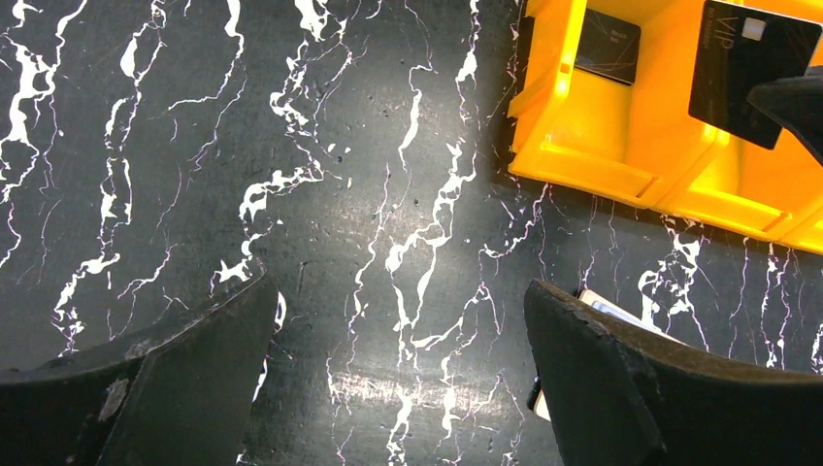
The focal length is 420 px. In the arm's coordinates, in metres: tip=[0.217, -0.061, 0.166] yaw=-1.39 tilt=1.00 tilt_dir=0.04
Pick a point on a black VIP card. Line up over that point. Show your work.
Black VIP card: at (758, 44)
Going straight down, the gripper lands at: (353, 285)
Gap right in the image: about 0.182 m
Gap up in the image: about 0.119 m
Image right, in the arm's axes = (cos(yaw), sin(yaw)) = (cos(-1.39), sin(-1.39)) = (0.180, -0.984)
Image up, in the arm's axes = (-sin(yaw), cos(yaw)) = (0.984, 0.180)
Move = gap right * image right + gap up * image up = 0.182 * (0.180, -0.984) + 0.119 * (0.984, 0.180) = (0.150, -0.158) m
Goal = tip + move = (0.217, -0.061) + (0.150, -0.158) = (0.367, -0.219) m
Distance to move = sqrt(0.150^2 + (-0.158)^2) = 0.218 m
Lined up already (within 0.02 m)? 0.218 >= 0.02, so no
